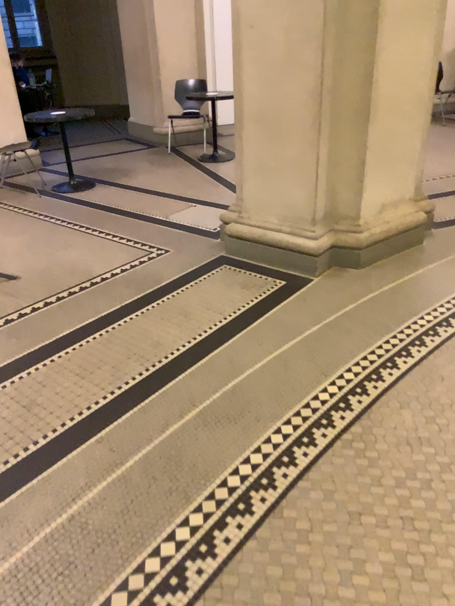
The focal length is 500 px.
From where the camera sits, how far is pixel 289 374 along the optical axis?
2176 mm

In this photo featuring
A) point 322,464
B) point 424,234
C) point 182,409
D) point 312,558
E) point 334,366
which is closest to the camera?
point 312,558

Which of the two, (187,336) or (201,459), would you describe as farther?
(187,336)

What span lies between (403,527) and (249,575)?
482 mm

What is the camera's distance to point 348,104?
9.21 ft

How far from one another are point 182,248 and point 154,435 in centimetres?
186

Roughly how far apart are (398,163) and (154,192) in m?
2.41

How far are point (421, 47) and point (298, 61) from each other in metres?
0.83

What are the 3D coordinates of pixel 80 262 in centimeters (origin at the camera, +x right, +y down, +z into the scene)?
(-98, -23, 337)

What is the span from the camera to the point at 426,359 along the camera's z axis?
222cm

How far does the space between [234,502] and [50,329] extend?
1.47 meters

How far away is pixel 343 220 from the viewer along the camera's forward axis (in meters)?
3.11

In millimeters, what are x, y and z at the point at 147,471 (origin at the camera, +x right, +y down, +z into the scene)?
(-273, 599, 1718)

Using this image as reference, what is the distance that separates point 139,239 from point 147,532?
2.52m

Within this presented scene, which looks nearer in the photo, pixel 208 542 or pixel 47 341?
pixel 208 542

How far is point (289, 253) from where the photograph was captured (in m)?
3.13

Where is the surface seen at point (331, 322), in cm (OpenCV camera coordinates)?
(53, 13, 255)

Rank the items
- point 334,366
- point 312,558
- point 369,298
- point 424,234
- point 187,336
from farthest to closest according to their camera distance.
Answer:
1. point 424,234
2. point 369,298
3. point 187,336
4. point 334,366
5. point 312,558

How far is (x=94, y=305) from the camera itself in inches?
111

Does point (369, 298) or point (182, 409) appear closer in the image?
point (182, 409)

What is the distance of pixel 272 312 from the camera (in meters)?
2.66

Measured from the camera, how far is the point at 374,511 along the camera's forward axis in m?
1.54

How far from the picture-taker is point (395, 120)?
9.77 ft
